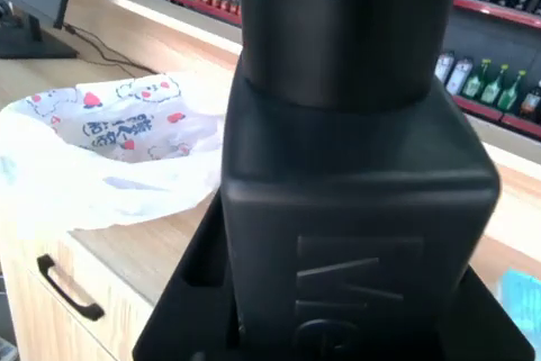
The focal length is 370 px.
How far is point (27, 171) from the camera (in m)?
0.357
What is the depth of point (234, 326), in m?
0.074
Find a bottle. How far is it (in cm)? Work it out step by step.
Pixel: (532, 99)
Opposite edges: (525, 118), (540, 80)
Size in pixels = sqrt((540 - 525)^2 + (118 - 80)^2) = 41 px
Actual size ≈ 20.3 cm
Distance from the camera = focal length * actual size / size in pixels = 370 * 20.3 / 41 = 183.2 cm
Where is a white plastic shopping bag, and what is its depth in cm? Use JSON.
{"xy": [105, 129], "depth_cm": 55.9}
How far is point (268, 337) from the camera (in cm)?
7.1
